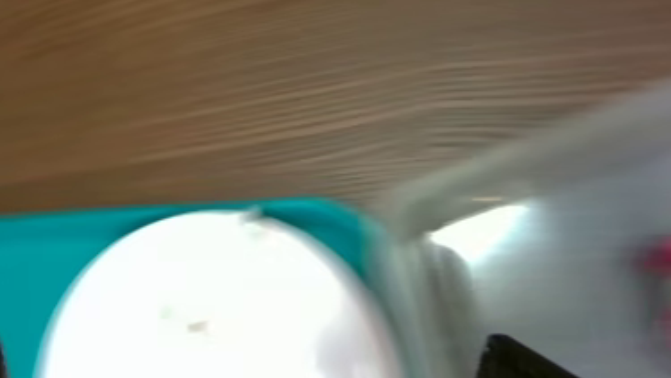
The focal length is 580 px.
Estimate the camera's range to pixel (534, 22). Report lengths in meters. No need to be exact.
Depth: 0.30 meters.
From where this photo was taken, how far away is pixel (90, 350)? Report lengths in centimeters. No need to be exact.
Approximately 30 centimeters.
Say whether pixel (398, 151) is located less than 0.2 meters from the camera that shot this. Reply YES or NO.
NO
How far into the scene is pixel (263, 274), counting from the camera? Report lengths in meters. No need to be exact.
Its depth is about 0.28 meters.
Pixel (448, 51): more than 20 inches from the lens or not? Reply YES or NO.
NO
